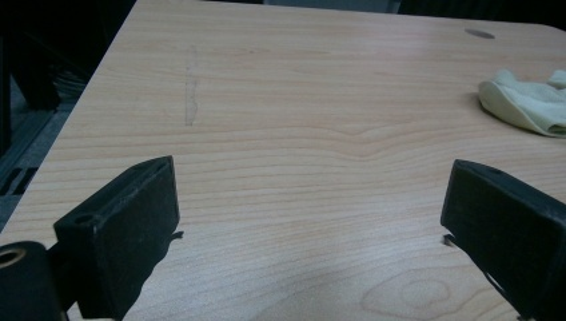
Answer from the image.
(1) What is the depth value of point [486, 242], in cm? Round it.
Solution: approximately 8 centimetres
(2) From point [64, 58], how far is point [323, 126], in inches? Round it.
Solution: approximately 50 inches
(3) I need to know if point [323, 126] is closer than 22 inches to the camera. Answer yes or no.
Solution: yes
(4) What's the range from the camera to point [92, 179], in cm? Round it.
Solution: approximately 16 centimetres
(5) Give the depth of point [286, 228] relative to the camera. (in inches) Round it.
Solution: approximately 6 inches
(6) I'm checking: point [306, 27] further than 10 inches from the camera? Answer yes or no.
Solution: yes
